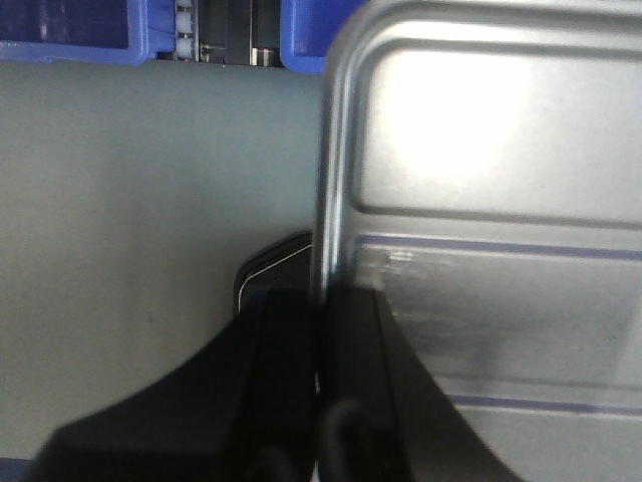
> Estimate the real-world distance between the surface at <123, 168> and the surface at <102, 373>. [centimeters]
42.7 centimeters
> Of the two, the surface at <123, 168> and the surface at <471, 305>, which is closest to the camera?
The surface at <471, 305>
> What's the z-distance of the surface at <586, 280> from the camera? [centimeters]
12.9 centimeters
> what's the gap in depth from the surface at <257, 326> to the surface at <47, 414>
[centimeters]
94.5 centimeters
